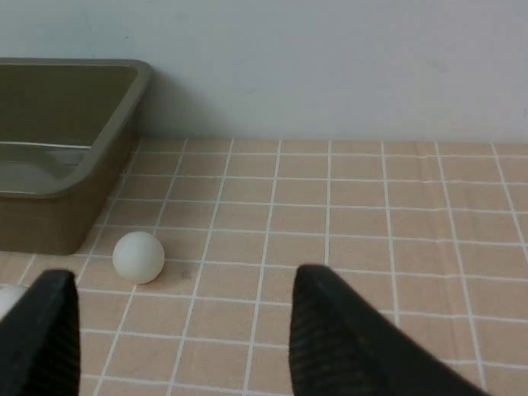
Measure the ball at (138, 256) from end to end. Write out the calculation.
Real size ≈ 3.9 cm
Edge pixels: (114, 248), (163, 265)
Apparent size = √((163 − 114)² + (265 − 248)²) = 52 px
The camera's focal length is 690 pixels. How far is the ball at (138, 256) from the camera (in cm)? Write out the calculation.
Distance = focal length × real size ÷ apparent size = 690 × 3.9 ÷ 52 = 51.8 cm
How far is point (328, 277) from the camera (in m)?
0.11
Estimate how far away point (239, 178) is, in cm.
63.8
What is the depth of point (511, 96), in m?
0.61
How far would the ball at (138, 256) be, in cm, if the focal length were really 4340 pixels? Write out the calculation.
Distance = focal length × real size ÷ apparent size = 4340 × 3.9 ÷ 52 = 325.5 cm
